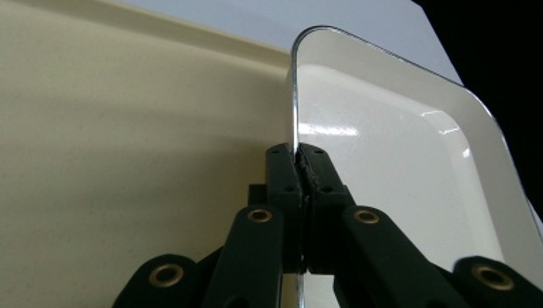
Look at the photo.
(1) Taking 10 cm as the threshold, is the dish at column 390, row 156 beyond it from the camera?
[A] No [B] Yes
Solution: [B]
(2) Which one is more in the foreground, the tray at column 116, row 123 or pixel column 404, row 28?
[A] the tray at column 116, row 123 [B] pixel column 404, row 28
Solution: [A]
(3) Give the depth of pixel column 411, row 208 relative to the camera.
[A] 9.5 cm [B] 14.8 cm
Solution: [B]
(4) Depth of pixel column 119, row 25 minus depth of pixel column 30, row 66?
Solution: 2.9 cm
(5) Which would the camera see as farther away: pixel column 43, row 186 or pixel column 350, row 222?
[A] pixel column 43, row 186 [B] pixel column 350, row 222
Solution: [A]
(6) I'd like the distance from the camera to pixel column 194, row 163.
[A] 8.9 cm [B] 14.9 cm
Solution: [B]
